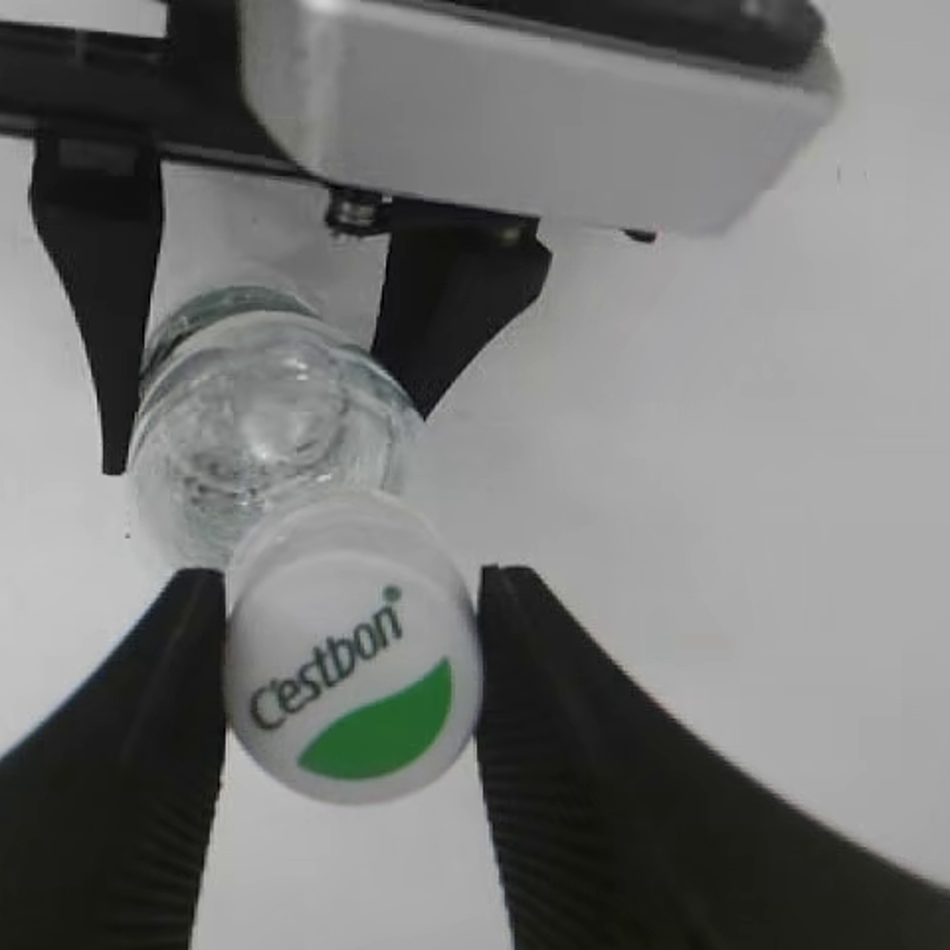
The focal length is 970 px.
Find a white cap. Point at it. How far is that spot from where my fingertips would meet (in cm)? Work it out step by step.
Where the fingertips would meet: at (355, 642), depth: about 12.1 cm
White cap: at (351, 675), depth: about 10.5 cm
Ahead = object depth - fingertip depth = 10.5 - 12.1 = -1.6 cm
Right of the fingertips: about 0.0 cm
Down from the fingertips: about 0.0 cm
Distance = sqrt(ahead^2 + right^2 + down^2) = sqrt((-1.6)^2 + 0.0^2 + 0.0^2) = 1.6 cm
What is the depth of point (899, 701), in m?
0.357
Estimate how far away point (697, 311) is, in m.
0.303
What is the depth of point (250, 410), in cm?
17.4
